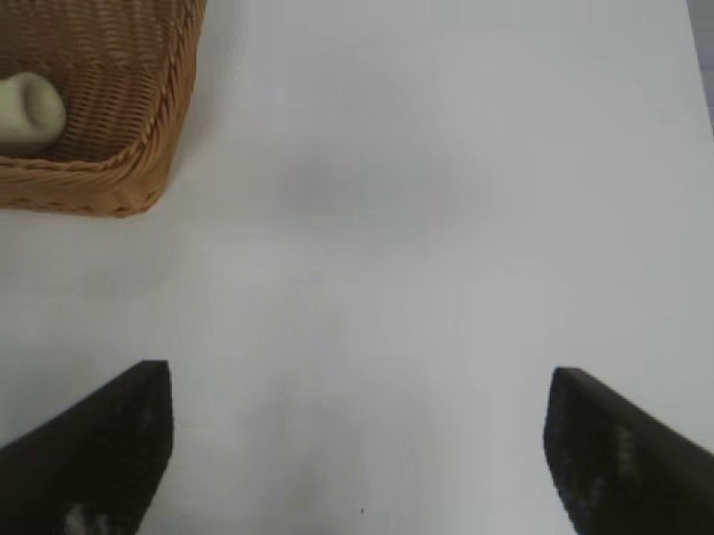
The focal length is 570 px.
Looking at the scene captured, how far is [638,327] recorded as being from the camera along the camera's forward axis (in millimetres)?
350

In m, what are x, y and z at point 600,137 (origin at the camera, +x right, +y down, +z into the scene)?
(0.177, -0.086, 0.426)

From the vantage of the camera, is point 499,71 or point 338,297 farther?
point 499,71

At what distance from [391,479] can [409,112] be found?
10.49 inches

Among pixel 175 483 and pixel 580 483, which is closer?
pixel 580 483

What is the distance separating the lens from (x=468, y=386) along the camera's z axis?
1.085 feet

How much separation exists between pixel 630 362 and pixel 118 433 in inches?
12.41

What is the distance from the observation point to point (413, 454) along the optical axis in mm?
311

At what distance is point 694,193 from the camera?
40.0 cm

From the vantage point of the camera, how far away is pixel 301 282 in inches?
14.36

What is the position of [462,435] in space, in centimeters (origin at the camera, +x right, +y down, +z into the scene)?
(5.6, 10.0, 31.7)

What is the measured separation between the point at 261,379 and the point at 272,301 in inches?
1.98

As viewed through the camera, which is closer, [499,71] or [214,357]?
[214,357]

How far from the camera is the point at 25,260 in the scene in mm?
371

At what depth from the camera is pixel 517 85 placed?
454 millimetres

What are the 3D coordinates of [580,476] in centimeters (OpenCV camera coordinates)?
(4.1, 4.1, 10.7)

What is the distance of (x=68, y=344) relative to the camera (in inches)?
13.45

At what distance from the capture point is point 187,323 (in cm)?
35.0

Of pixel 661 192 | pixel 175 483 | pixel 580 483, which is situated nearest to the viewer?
pixel 580 483

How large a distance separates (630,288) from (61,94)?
1.417ft

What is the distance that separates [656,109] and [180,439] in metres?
0.407

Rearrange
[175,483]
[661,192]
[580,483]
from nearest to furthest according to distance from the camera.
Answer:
1. [580,483]
2. [175,483]
3. [661,192]
